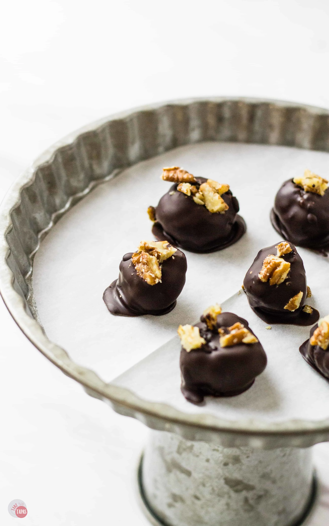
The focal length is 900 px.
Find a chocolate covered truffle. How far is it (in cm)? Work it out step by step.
Pixel: (197, 213)
Edge pixels: (161, 198), (242, 234)
Span in the image = √((242 - 161)² + (234 - 198)²) = 89 px
Physical span ≈ 3.6 cm
Depth = focal length · physical span / span in the image = 900 · 3.6 / 89 = 36.4 cm
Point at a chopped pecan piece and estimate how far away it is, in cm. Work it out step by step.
Pixel: (151, 259)
Edge pixels: (142, 277), (161, 241)
Span in the image = √((161 - 142)² + (277 - 241)²) = 41 px
Physical span ≈ 1.6 cm
Depth = focal length · physical span / span in the image = 900 · 1.6 / 41 = 35.1 cm
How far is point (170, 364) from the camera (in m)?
0.327
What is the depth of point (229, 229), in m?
0.373
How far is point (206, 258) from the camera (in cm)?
37.1
